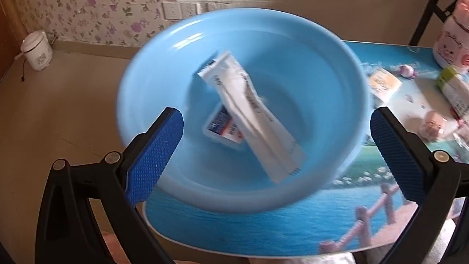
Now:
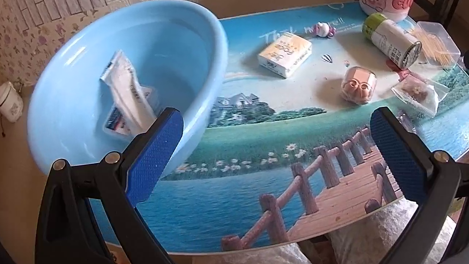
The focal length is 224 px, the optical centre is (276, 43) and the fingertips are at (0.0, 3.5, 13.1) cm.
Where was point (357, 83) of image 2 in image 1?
[434, 124]
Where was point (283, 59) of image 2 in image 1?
[381, 93]
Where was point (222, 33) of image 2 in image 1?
[364, 69]
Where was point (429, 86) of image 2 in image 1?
out of view
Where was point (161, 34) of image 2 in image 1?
[276, 46]
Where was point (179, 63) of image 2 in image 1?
[285, 77]
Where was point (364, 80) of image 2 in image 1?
[439, 123]
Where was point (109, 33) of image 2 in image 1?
[219, 30]
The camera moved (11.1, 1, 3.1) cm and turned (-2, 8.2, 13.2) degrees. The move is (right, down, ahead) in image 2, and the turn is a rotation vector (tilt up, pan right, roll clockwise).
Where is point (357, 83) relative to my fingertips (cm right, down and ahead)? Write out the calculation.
Match in image 1: (434, 124)
Lens distortion: too large to triangulate
Estimated depth: about 24.3 cm
Right of the camera: about 9.3 cm
Down from the camera: about 4.5 cm
From the fingertips = (right, down, depth) - fingertips = (9.3, 4.5, 24.3) - (0.0, 3.5, 13.1) = (9.3, 1.0, 11.2) cm
Between the fingers? no
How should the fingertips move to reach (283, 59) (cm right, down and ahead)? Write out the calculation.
Match in image 1: (381, 93)
Lens distortion: too large to triangulate
Estimated depth: about 28.4 cm
Right of the camera = (x - centre x) * depth / focal length = (283 - 276) * 28.4 / 224 = 0.9 cm
Down from the camera = (y - centre y) * depth / focal length = (59 - 43) * 28.4 / 224 = 2.0 cm
From the fingertips = (right, down, depth) - fingertips = (0.9, 2.0, 28.4) - (0.0, 3.5, 13.1) = (0.9, -1.5, 15.3) cm
Between the fingers? no
